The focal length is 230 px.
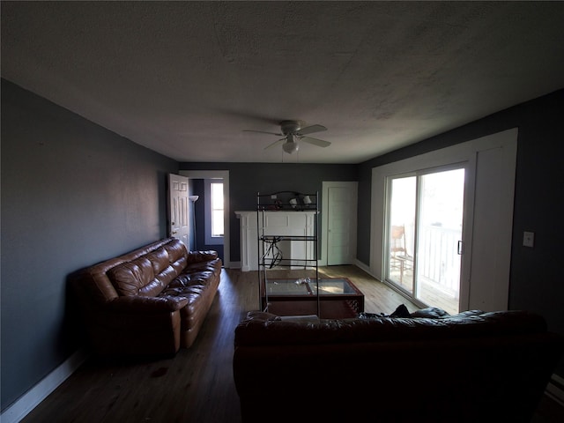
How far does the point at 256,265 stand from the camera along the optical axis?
5.08 m

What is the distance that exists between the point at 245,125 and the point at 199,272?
2.22 metres

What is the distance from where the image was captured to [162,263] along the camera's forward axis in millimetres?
3107

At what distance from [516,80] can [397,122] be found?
95 cm

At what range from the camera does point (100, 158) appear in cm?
252

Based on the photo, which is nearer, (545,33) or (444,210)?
(545,33)

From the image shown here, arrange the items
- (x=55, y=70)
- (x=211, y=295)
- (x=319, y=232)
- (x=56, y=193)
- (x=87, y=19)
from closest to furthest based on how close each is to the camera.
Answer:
1. (x=87, y=19)
2. (x=55, y=70)
3. (x=56, y=193)
4. (x=211, y=295)
5. (x=319, y=232)

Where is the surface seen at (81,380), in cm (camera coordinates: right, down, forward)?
(-175, 147, 196)

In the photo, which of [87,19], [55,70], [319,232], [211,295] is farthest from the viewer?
[319,232]

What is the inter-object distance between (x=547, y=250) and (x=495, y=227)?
455mm

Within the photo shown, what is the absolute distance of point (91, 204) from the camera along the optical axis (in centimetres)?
233

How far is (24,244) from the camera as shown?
1.65 metres

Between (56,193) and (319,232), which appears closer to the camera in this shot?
(56,193)

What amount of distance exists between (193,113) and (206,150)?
5.69 feet

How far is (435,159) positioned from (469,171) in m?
0.51

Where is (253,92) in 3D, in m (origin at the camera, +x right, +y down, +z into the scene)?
(-0.22, -0.92, 1.73)

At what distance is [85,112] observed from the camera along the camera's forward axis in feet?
7.04

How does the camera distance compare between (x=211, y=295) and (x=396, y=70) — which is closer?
(x=396, y=70)

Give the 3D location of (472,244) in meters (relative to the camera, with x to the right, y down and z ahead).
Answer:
(2.14, 0.37, 2.53)

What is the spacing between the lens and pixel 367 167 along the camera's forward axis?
16.0 ft

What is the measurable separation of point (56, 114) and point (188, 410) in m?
2.65

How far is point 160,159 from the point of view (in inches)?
163

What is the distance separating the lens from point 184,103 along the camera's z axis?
1936mm
